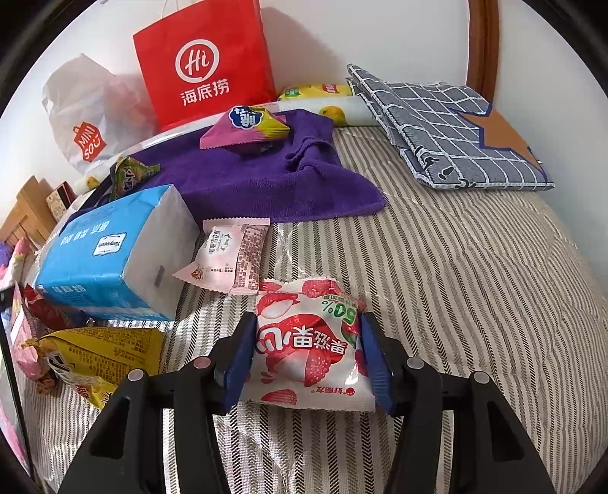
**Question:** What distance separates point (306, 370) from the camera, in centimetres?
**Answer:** I'd estimate 9.2 centimetres.

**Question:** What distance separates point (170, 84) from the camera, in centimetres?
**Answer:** I'd estimate 27.1 centimetres.

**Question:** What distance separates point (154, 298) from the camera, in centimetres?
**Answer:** I'd estimate 11.4 centimetres.

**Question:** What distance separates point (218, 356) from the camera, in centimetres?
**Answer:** I'd estimate 7.8 centimetres.

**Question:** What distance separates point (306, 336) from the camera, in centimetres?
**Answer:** I'd estimate 9.9 centimetres.

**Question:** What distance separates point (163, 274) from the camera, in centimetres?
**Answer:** I'd estimate 12.6 centimetres.

